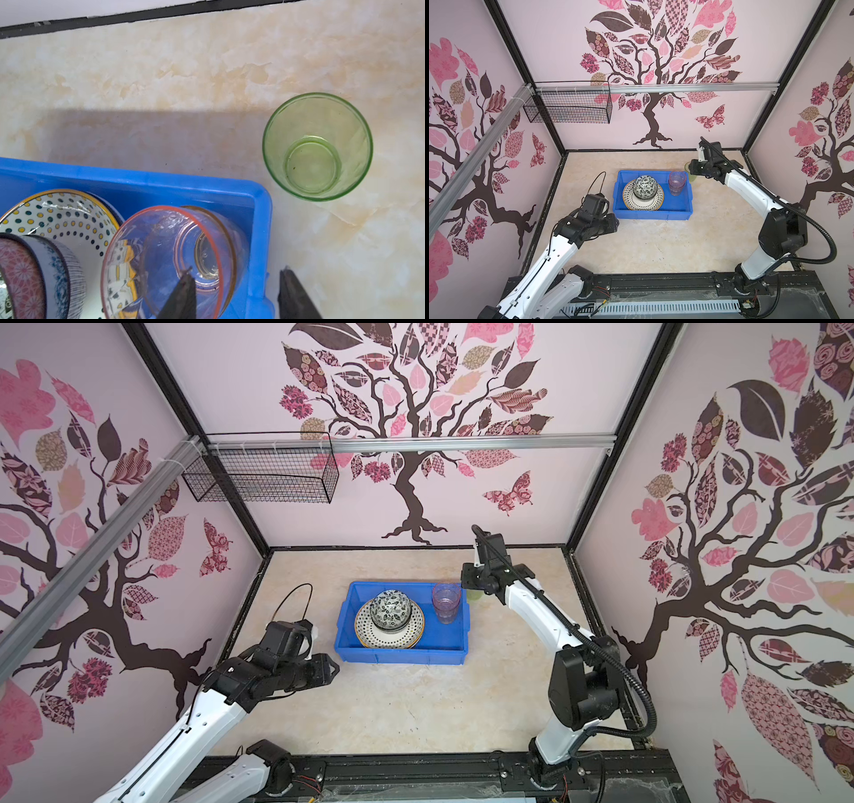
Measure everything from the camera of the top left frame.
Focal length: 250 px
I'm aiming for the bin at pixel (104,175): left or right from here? Hmm, left.
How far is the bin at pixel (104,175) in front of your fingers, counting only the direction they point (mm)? 132 millimetres.
